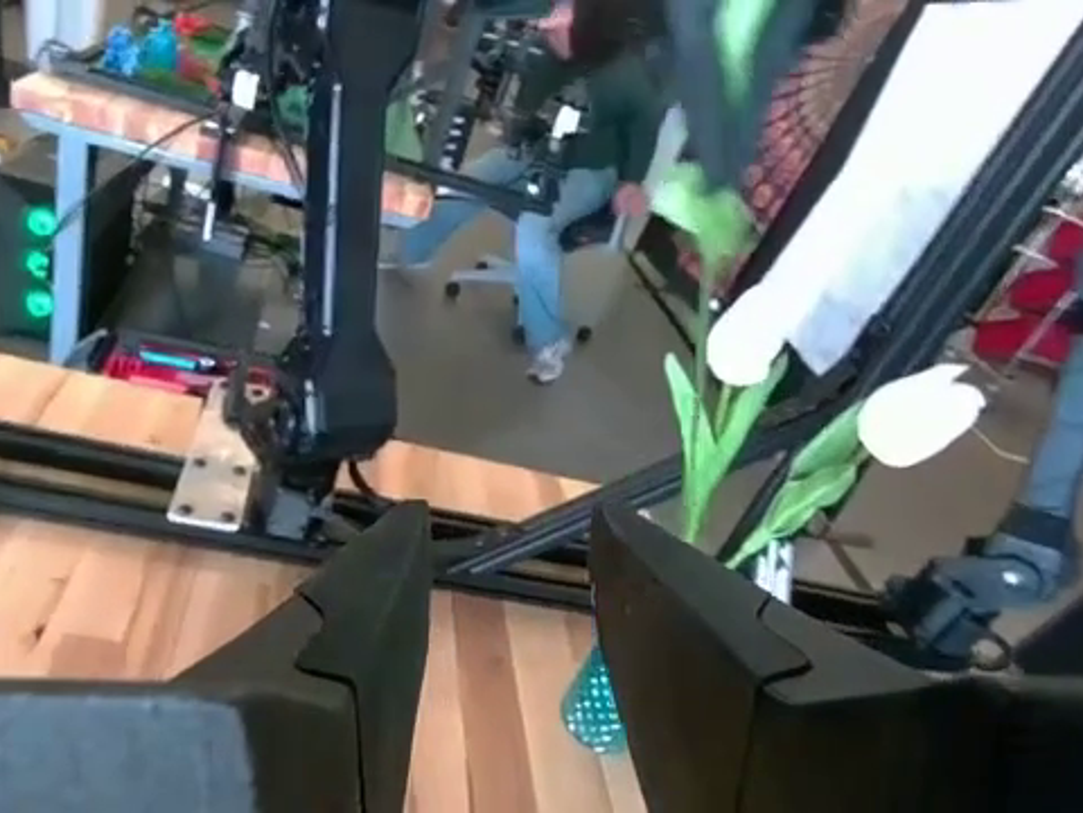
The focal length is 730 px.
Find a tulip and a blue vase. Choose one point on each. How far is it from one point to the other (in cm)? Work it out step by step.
Tulip: pixel (921, 409), depth ≈ 30.7 cm
Blue vase: pixel (590, 703), depth ≈ 49.1 cm
Difference across the image ≈ 22.4 cm
Depth difference = 49.1 - 30.7 = 18.4 cm
Straight-line distance = √(difference across the image² + depth difference²) = √(22.4² + 18.4²) = 29.0 cm
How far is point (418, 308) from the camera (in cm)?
314.8
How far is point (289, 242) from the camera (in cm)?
265.2
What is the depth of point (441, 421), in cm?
247.3
